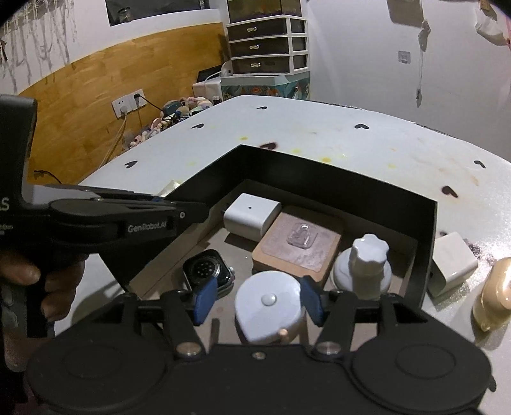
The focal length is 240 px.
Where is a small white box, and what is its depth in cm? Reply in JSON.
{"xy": [251, 215], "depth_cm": 21.7}
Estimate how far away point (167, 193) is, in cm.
30.2
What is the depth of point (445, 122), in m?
0.74
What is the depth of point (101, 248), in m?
0.10
